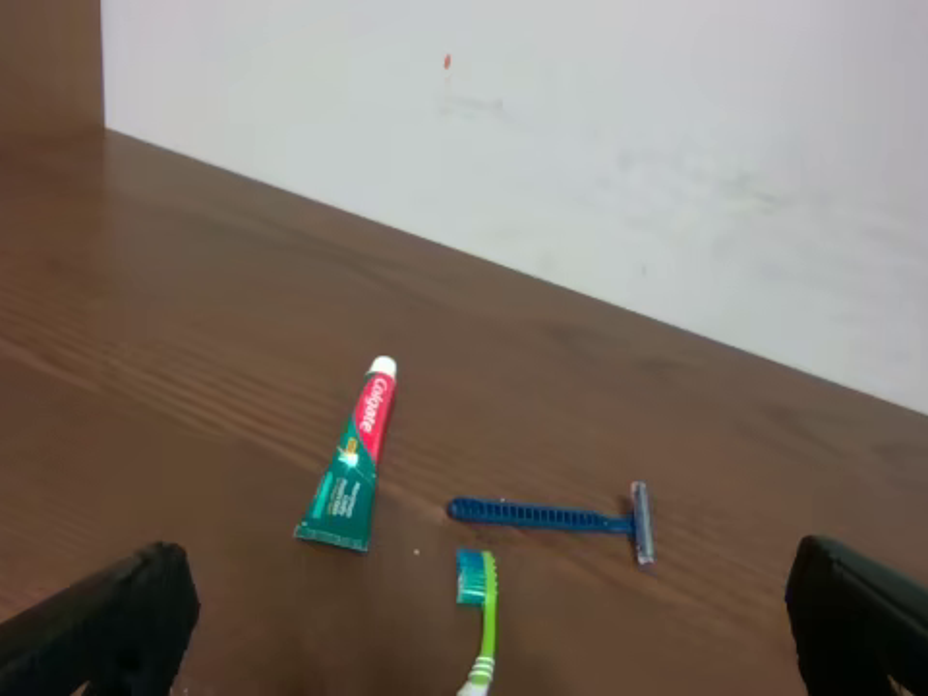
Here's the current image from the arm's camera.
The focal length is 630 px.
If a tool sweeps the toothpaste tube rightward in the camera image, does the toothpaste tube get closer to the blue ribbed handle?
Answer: yes
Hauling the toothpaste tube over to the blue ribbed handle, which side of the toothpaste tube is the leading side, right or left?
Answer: right
